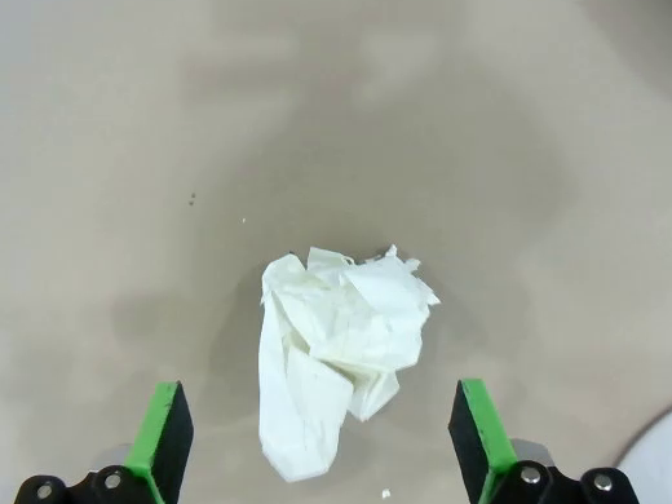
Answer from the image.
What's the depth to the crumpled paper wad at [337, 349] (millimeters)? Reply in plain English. The camera is separated from the crumpled paper wad at [337, 349] by 129 mm.
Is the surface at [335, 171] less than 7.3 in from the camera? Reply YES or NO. YES
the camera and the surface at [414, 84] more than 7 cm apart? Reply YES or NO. YES
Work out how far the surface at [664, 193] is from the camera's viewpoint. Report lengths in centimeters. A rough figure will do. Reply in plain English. The distance from the camera to the surface at [664, 193] is 15 cm.
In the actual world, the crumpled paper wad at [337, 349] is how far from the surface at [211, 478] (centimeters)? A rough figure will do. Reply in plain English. The 3D distance between the crumpled paper wad at [337, 349] and the surface at [211, 478] comes to 11 cm.
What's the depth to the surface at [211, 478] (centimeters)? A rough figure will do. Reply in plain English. From the lens, the surface at [211, 478] is about 19 cm away.
